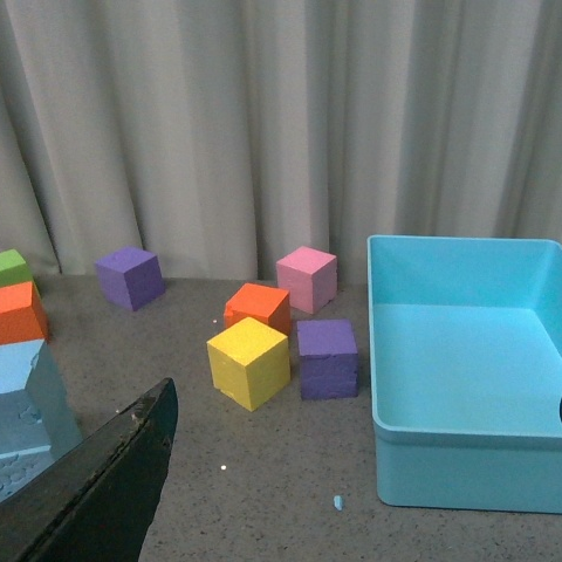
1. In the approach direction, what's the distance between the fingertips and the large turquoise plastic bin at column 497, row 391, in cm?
~29.5 cm
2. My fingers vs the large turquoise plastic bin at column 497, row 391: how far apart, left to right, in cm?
right by 17.7 cm
